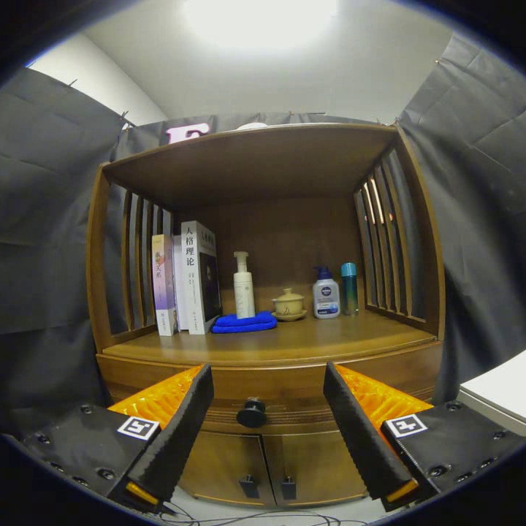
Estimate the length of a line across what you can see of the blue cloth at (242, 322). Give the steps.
True size ≈ 12.4 cm
Edges: (213, 325), (275, 319)
Apparent size = √((275 - 213)² + (325 - 319)²) = 62 px
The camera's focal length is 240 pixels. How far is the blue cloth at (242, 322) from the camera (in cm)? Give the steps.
Depth = focal length · true size / apparent size = 240 · 12.4 / 62 = 48.0 cm
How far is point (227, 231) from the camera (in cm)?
65.4
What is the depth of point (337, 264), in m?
0.632
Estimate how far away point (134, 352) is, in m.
0.315
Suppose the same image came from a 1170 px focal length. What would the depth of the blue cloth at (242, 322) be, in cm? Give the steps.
Depth = focal length · true size / apparent size = 1170 · 12.4 / 62 = 234.0 cm
